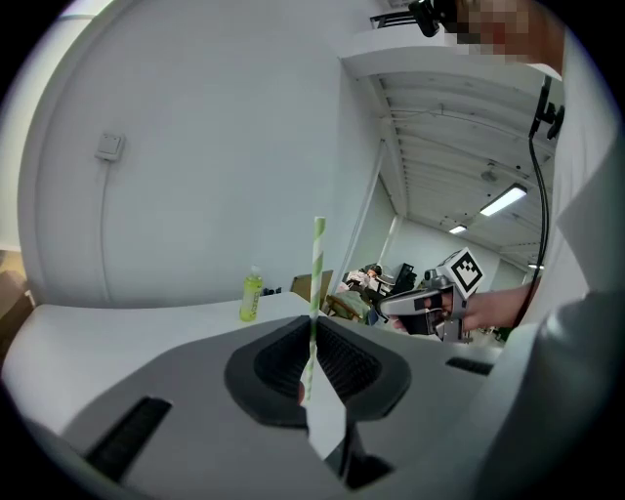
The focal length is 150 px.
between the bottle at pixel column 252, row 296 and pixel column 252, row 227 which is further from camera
Pixel column 252, row 227

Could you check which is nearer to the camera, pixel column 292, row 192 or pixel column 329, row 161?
Pixel column 292, row 192

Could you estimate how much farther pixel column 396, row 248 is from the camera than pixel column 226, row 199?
About 4.331 metres

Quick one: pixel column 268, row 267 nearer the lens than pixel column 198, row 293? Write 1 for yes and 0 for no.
0

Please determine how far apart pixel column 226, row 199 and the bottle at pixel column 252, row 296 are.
About 0.384 metres

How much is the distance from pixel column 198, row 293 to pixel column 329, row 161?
About 1.066 metres

